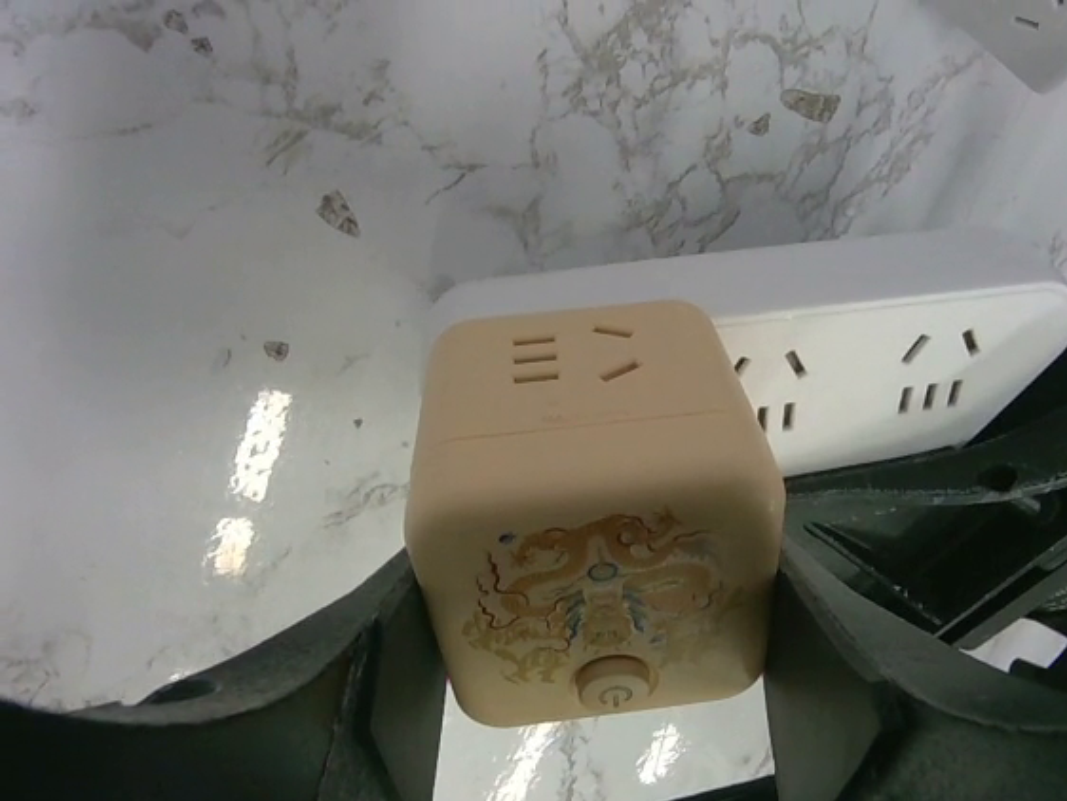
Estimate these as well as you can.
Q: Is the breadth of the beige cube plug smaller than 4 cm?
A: No.
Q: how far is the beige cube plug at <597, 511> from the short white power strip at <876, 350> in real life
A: About 8.9 cm apart.
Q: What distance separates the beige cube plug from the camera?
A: Estimated at 10.6 cm.
